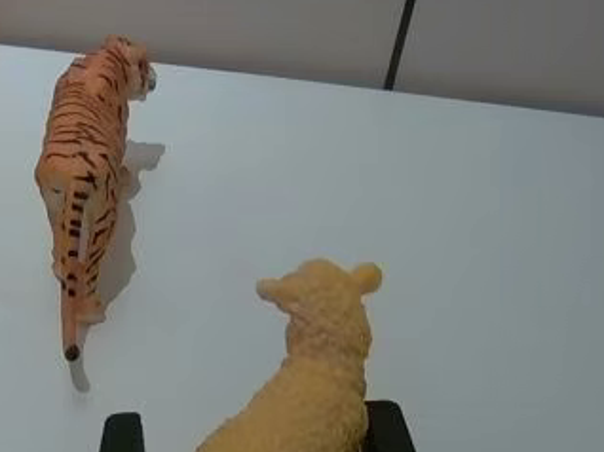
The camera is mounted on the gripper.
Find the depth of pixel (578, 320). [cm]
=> Depth: 27.1 cm.
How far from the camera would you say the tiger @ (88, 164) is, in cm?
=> 20.9 cm, roughly.
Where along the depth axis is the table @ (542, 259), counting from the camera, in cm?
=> The depth is 29.6 cm.
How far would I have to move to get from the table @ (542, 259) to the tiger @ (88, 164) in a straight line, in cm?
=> Estimated: 17.8 cm.
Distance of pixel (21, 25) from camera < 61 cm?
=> yes
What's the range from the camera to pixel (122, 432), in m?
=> That's 0.159 m.
